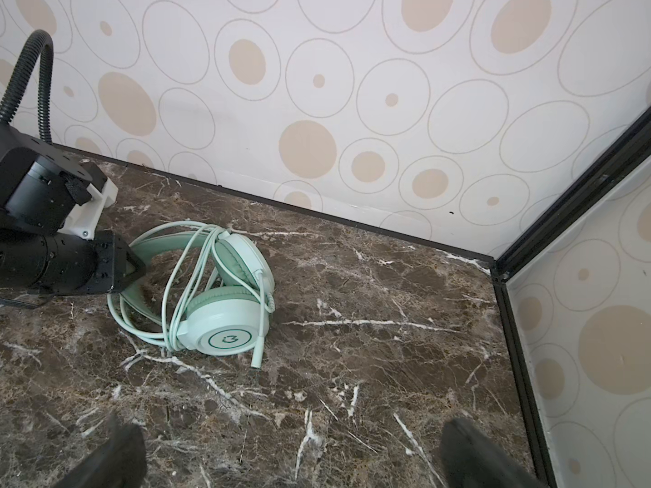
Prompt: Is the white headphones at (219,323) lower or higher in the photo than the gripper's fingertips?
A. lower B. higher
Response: B

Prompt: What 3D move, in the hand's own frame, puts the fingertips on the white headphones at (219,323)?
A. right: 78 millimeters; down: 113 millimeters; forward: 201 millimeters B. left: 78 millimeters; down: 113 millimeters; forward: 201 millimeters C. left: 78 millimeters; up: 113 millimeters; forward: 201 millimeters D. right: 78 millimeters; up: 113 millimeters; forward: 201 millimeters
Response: B

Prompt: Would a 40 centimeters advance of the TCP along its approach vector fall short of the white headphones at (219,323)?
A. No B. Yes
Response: A

